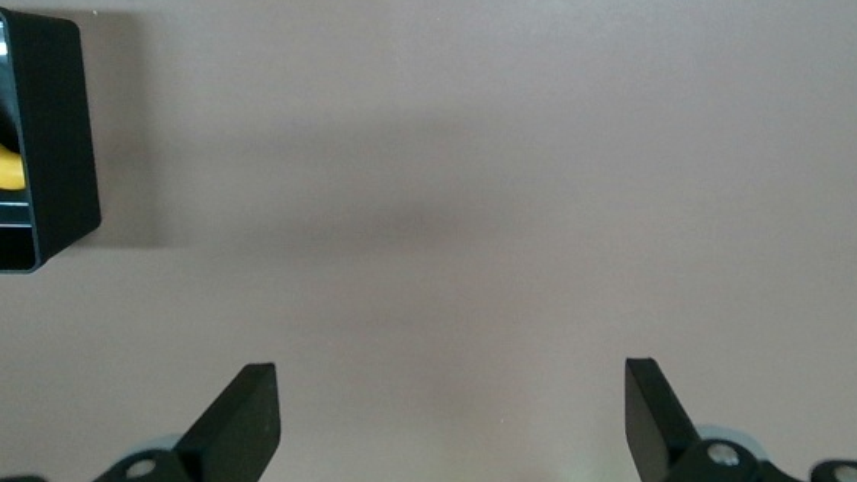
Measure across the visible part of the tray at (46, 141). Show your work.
True span ≈ 22.7 cm
Edge pixels: (50, 17), (50, 258)
Span in the image = 258 − 17 = 241 px
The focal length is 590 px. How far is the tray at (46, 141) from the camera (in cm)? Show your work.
Depth = focal length × true span ÷ span in the image = 590 × 22.7 ÷ 241 = 55.6 cm
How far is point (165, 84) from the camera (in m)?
0.614
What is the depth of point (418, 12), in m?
0.593
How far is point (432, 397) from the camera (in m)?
0.675
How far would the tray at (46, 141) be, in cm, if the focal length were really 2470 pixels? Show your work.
Depth = focal length × true span ÷ span in the image = 2470 × 22.7 ÷ 241 = 232.7 cm
